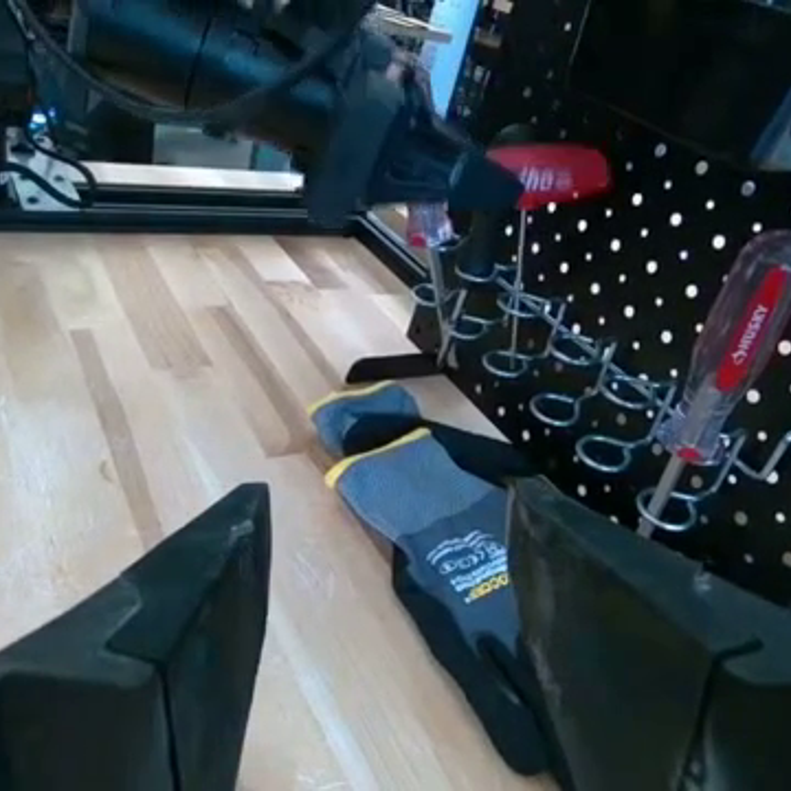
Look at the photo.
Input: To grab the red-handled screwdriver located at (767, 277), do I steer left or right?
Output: Right.
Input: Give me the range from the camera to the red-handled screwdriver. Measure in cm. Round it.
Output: 24 cm.
